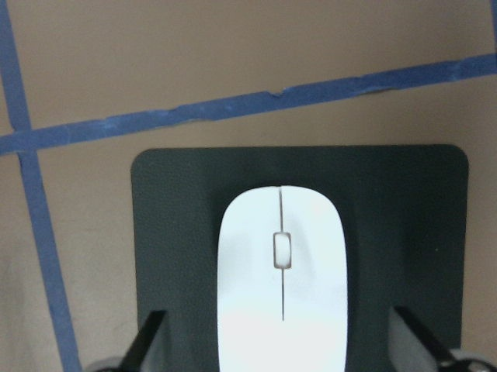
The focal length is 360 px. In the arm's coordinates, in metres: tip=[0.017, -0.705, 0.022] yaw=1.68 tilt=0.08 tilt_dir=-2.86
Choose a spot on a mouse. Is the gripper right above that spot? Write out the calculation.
Mouse: at (281, 287)
Spot straight below the gripper: (275, 307)
Offset right in the picture ≈ 0.003 m
Offset up in the picture ≈ 0.010 m
Picture right, in the arm's axes = (cos(yaw), sin(yaw)) = (cos(1.68), sin(1.68)) = (-0.109, 0.994)
Picture up, in the arm's axes = (-sin(yaw), cos(yaw)) = (-0.994, -0.109)
Move = offset right * picture right + offset up * picture up = 0.003 * (-0.109, 0.994) + 0.010 * (-0.994, -0.109) = (-0.010, 0.002) m
Target = tip + move = (0.017, -0.705) + (-0.010, 0.002) = (0.007, -0.703) m
Distance to move = sqrt((-0.010)^2 + 0.002^2) = 0.010 m
Lined up (within 0.02 m)? 0.010 < 0.02, so yes
